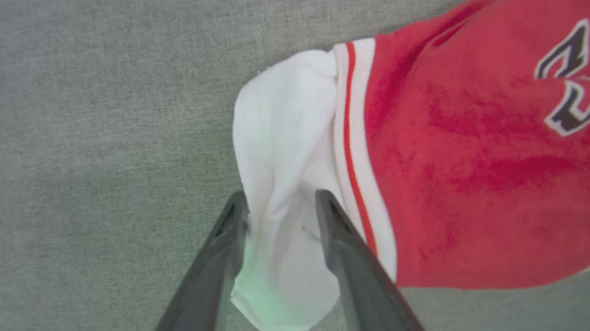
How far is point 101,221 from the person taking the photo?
12.8 cm

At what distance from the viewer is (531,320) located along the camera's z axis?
0.151 meters

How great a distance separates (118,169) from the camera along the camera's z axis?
125 mm

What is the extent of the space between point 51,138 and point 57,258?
0.063m

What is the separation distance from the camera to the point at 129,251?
5.15 inches

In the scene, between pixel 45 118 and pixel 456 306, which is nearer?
pixel 45 118

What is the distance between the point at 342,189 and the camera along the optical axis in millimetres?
130

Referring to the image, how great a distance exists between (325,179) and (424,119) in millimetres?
59

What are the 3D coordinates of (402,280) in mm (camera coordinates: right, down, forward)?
(58, 63, 144)

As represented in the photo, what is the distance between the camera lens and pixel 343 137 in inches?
5.04

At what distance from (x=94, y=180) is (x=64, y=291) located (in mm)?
63

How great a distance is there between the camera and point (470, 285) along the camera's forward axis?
5.63 inches

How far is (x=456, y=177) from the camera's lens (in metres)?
0.137

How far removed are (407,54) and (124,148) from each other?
0.486ft

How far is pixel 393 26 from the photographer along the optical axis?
0.426 ft

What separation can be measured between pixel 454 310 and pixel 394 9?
166 mm

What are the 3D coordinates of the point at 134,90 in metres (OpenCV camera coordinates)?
(-0.078, -0.037, 0.122)

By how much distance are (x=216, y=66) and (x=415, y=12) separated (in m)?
0.104

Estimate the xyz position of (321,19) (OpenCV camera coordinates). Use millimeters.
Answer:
(13, -74, 130)
